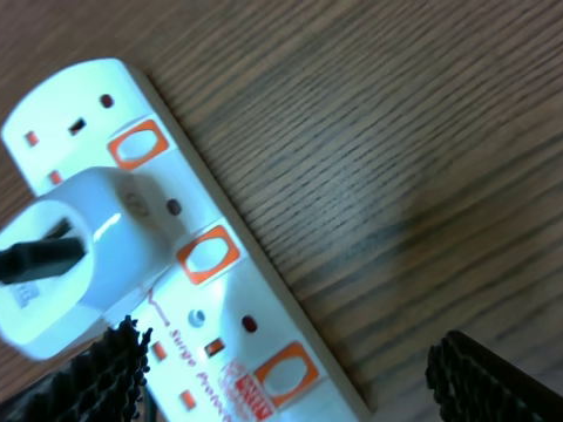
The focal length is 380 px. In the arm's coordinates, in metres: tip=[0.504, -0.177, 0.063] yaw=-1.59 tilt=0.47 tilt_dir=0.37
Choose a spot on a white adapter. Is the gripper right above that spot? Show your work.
White adapter: pixel (51, 312)
Where the gripper would land: (330, 291)
Gap right in the picture: about -0.088 m
Gap up in the picture: about -0.001 m
Picture right, in the arm's axes = (cos(yaw), sin(yaw)) = (cos(-1.59), sin(-1.59)) = (-0.019, -1.000)
Picture up, in the arm's axes = (-sin(yaw), cos(yaw)) = (1.000, -0.019)
Move = gap right * picture right + gap up * picture up = -0.088 * (-0.019, -1.000) + (-0.001) * (1.000, -0.019) = (0.001, 0.088) m
New position = tip + move = (0.504, -0.177) + (0.001, 0.088) = (0.505, -0.089) m
Length of the move = sqrt(0.001^2 + 0.088^2) = 0.088 m
Lined up (within 0.02 m)? 0.088 >= 0.02, so no
